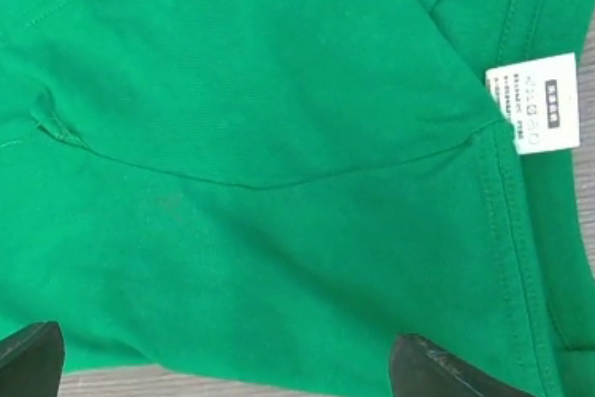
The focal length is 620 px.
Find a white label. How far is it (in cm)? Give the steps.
Position in the image: (537, 89)
Opposite edges: (529, 62), (546, 151)
Size in pixels = sqrt((546 - 529)^2 + (151 - 62)^2) = 91 px
Real size: about 3.2 cm
Depth = focal length * real size / size in pixels = 620 * 3.2 / 91 = 21.8 cm
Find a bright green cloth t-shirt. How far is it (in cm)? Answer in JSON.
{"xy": [191, 127], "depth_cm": 26.6}
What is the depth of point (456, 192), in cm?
22.7
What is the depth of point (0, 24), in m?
0.301
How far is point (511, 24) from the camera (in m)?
0.217
